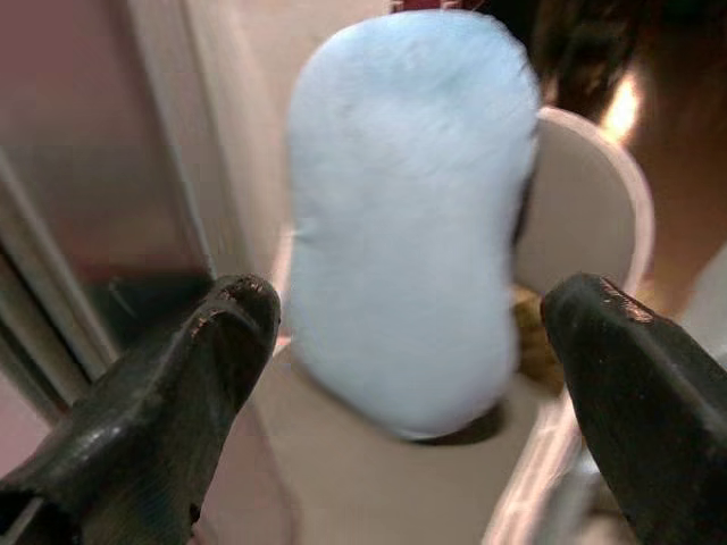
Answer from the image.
Give the depth of the blue cushion @ (409, 215) relative to the camera. I need it in centimetres. Round it. Return JSON.

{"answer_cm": 44}

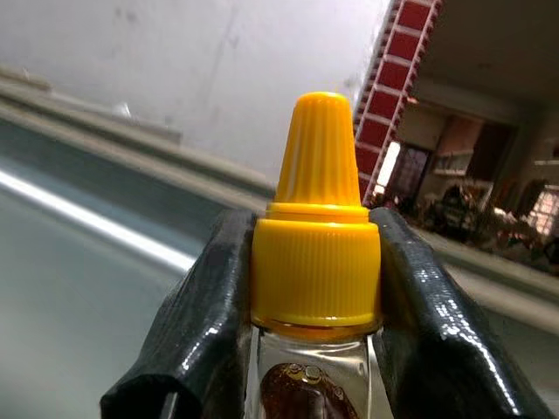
Give the depth of the bottle @ (316, 253) relative to the camera. I need it in centimetres. Round it. Return JSON.

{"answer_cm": 7}

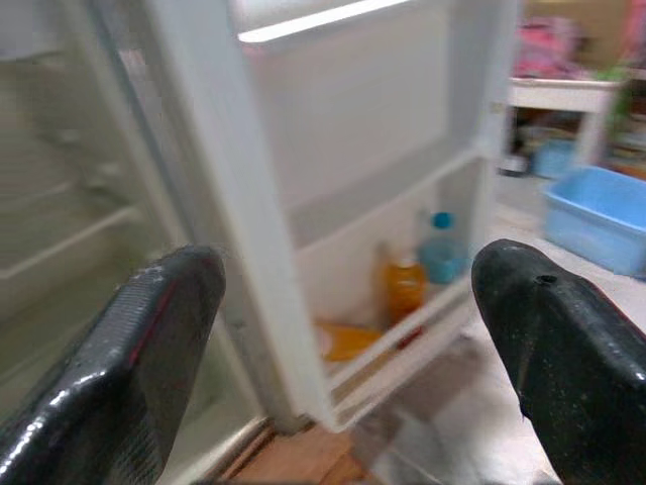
Give the depth of the spot at pixel (297, 96) relative to the camera. I need it in centimetres. Round it. Return JSON.

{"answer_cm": 39}

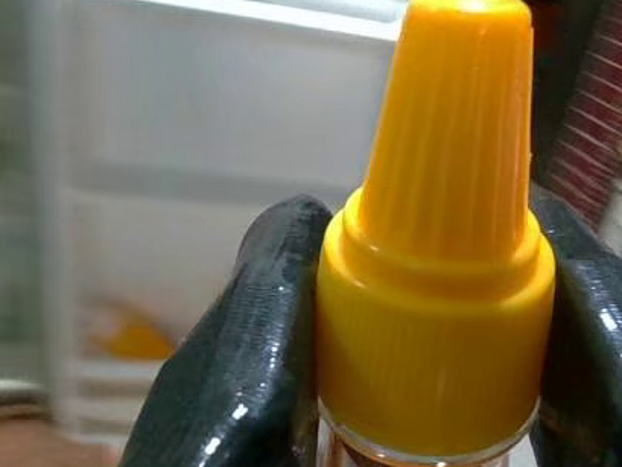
Give the depth of the spot at pixel (234, 25) relative to the camera. I need it in centimetres. Round it. Return JSON.

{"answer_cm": 53}

